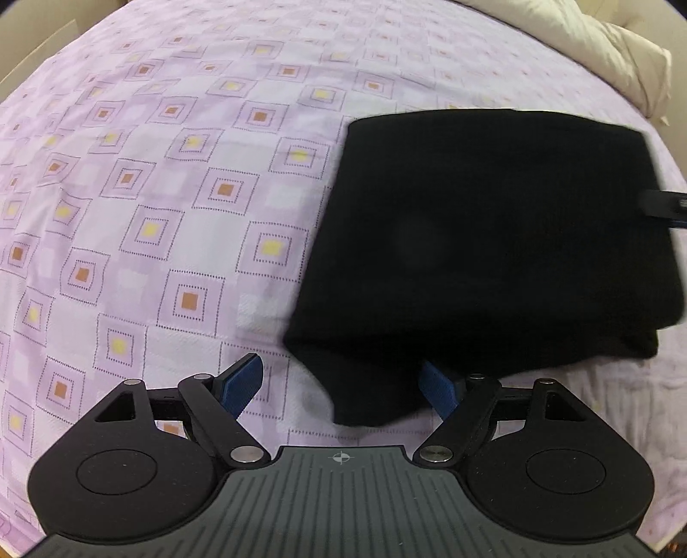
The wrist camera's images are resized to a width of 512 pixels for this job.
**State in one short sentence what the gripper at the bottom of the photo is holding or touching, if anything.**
The gripper seems to be touching or just about to grip the near edge of a piece of black fabric.

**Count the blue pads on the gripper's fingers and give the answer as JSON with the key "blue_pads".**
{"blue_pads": 2}

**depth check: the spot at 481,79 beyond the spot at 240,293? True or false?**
true

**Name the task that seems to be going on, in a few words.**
Folding a black cloth or garment

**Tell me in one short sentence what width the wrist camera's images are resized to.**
The images are resized to a width of 512 pixels.

